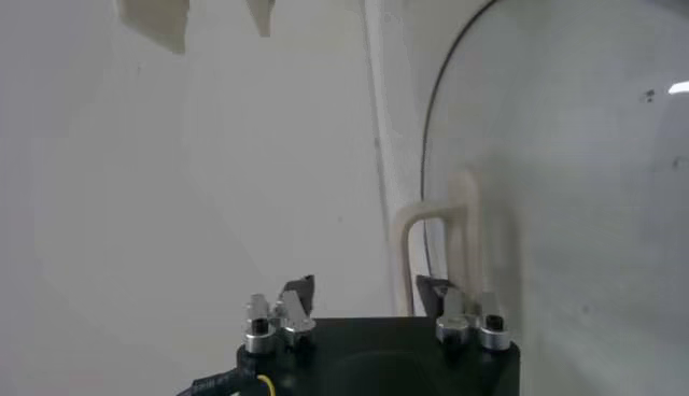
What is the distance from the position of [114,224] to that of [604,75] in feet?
1.84

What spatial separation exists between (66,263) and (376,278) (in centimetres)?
44.7

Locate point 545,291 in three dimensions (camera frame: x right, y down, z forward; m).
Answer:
(0.106, 0.046, 0.186)

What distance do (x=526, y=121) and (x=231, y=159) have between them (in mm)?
414

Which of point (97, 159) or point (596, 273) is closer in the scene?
point (596, 273)

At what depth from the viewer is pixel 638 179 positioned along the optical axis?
126mm

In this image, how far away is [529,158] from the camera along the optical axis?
0.598 feet

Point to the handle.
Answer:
[405, 248]

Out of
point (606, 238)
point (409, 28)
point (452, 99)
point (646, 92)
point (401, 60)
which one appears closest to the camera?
point (646, 92)

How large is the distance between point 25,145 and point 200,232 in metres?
0.25

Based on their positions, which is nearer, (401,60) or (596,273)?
(596,273)

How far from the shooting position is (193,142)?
19.50 inches

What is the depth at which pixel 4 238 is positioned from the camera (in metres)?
0.48

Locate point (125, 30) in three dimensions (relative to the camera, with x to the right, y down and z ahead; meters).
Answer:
(-0.290, -0.229, 0.466)

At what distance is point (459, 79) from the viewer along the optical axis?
0.802 feet

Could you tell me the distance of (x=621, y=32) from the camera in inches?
4.84

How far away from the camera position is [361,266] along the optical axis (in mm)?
554

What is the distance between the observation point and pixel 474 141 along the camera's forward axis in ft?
0.78
